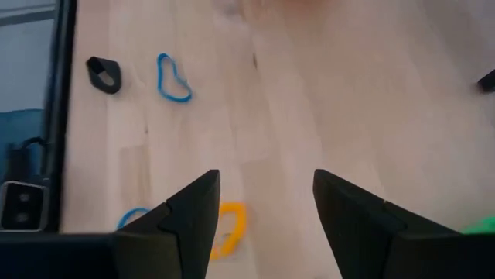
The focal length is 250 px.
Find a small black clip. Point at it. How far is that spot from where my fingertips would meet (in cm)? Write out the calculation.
Where the fingertips would meet: at (270, 181), depth ~ 10.9 cm
Small black clip: at (98, 65), depth ~ 30.0 cm
Forward = object depth - fingertip depth = 30.0 - 10.9 = 19.1 cm
Right of the fingertips ~ -18.8 cm
Down from the fingertips ~ -10.6 cm
Distance = sqrt(forward**2 + right**2 + down**2) = sqrt(19.1**2 + (-18.8)**2 + (-10.6)**2) = 28.8 cm
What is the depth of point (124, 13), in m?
0.351
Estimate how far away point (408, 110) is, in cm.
28.4
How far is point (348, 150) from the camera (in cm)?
27.0
